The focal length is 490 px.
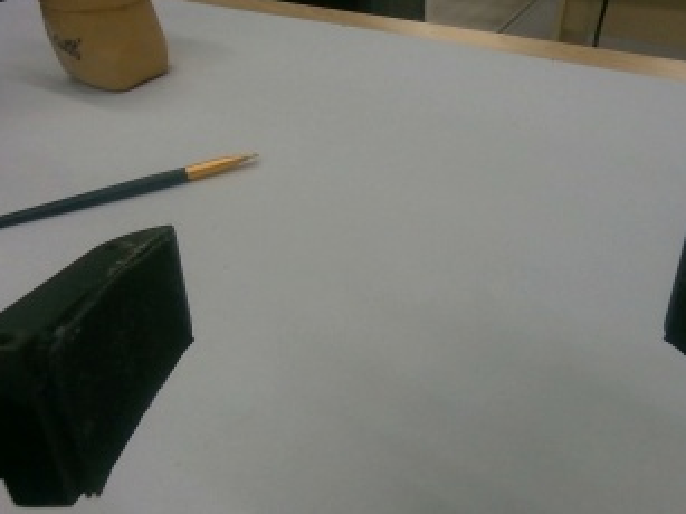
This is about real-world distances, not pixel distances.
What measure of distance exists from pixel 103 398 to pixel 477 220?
202 millimetres

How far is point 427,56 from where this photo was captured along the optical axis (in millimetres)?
401

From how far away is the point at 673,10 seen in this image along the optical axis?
120.7 centimetres

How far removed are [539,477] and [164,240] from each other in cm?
13.1

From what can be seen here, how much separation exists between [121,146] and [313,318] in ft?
0.657

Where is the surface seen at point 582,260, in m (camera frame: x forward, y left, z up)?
(0.212, -0.109, -0.002)

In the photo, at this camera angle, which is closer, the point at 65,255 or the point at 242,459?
the point at 242,459

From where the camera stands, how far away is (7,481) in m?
0.065

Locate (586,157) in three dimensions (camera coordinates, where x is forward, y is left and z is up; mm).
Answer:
(272, -144, 59)

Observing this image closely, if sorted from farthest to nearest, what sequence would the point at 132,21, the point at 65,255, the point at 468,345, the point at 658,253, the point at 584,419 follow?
the point at 132,21 → the point at 65,255 → the point at 658,253 → the point at 468,345 → the point at 584,419

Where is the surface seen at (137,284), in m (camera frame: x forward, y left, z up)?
(0.078, 0.031, -0.004)

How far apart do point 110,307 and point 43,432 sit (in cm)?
1.7

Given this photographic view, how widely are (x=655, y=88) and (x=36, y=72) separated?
19.27 inches

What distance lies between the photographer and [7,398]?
6.0cm

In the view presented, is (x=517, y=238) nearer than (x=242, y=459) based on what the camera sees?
No

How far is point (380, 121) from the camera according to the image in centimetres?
32.3

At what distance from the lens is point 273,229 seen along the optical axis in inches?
9.86

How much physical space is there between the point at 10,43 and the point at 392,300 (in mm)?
482

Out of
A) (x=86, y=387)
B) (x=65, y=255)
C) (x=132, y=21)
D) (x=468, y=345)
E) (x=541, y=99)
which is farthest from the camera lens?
(x=132, y=21)

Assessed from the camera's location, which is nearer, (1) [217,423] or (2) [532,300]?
(1) [217,423]

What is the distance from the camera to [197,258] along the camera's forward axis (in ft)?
0.787

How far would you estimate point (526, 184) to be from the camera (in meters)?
0.259

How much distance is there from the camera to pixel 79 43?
363 millimetres
